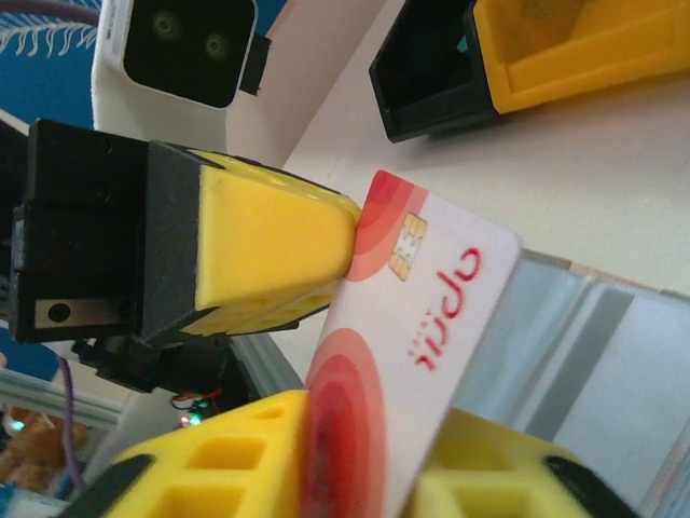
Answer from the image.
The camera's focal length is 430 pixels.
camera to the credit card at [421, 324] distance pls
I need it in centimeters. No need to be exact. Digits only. 7
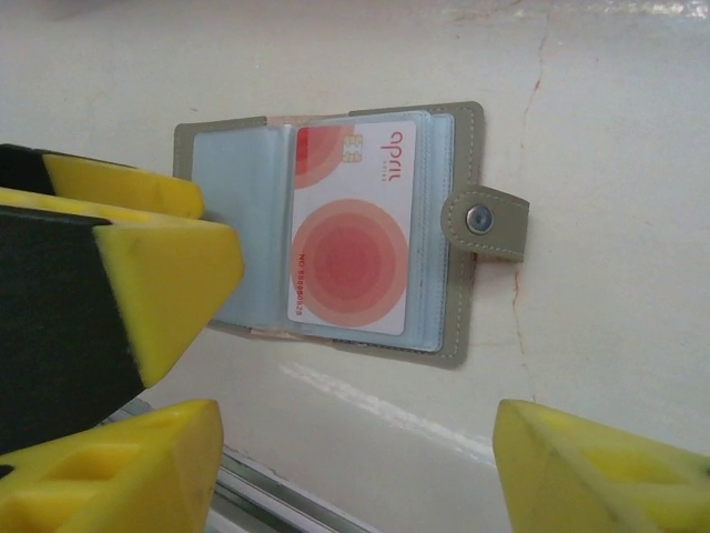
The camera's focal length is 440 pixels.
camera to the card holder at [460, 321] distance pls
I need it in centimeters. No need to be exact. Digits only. 17
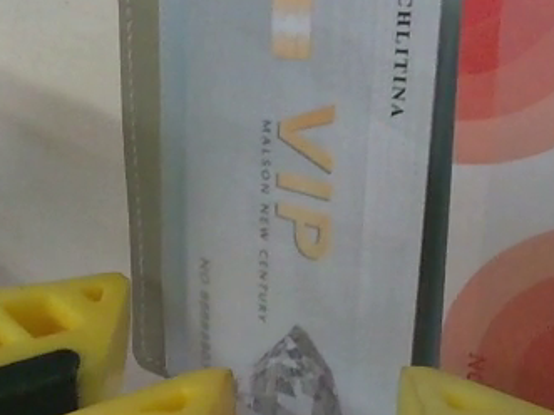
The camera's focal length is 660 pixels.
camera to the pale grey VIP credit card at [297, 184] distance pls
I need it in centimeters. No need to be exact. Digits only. 12
